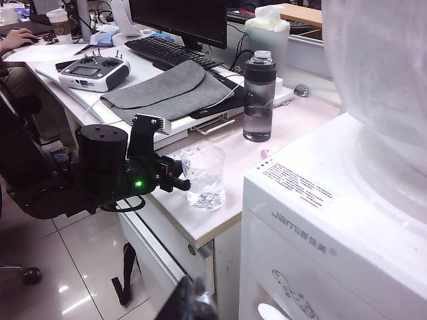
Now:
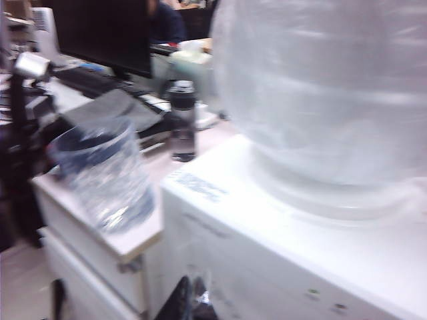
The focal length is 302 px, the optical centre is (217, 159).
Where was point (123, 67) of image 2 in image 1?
[196, 36]
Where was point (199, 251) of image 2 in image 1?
[289, 257]
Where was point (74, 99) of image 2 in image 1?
[146, 70]
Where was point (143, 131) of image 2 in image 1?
[213, 106]
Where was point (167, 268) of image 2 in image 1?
[246, 265]
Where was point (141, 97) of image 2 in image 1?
[213, 69]
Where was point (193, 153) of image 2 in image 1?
[269, 132]
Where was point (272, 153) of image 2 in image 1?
[407, 153]
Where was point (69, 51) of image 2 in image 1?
[141, 20]
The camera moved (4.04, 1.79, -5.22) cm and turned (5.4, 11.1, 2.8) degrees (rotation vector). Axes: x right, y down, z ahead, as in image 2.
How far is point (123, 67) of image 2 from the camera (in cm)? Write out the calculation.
In image 1: (196, 36)
Lens distortion: small
With the camera's turn undone = (196, 36) rotated by (-5.4, -11.1, -2.8) degrees = (132, 67)
Disparity in x = 132 - 123 = 9 px, too small to triangulate
Depth ≈ 100.0 cm
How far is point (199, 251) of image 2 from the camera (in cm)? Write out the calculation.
In image 1: (289, 257)
Lens distortion: small
With the camera's turn undone = (289, 257) rotated by (-5.4, -11.1, -2.8) degrees = (236, 284)
Disparity in x = 236 - 199 = 37 px
Pixels from centre = 236 - 217 = 19 px
Depth = (focal length · move right - pixels from centre · move ahead) / disparity = (302 · 4.04 - 19 · (-5.22)) / 37 = (1220.08 - (-99.18)) / 37 = 1319.26 / 37 = 35.7 cm
